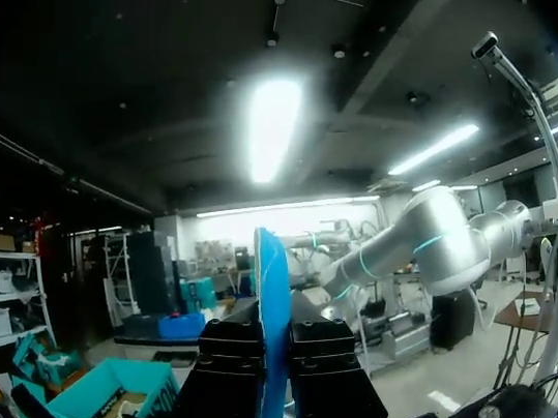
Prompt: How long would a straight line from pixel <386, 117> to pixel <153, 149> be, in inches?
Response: Straight line: 158.9 in.

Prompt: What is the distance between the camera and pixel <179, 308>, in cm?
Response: 158.2 cm from the camera.

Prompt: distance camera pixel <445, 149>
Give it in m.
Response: Roughly 3.893 m from the viewpoint.

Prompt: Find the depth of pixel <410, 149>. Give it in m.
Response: About 4.302 m from the camera.

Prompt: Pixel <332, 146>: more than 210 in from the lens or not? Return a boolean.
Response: false

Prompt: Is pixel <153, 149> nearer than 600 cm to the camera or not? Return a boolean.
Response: true

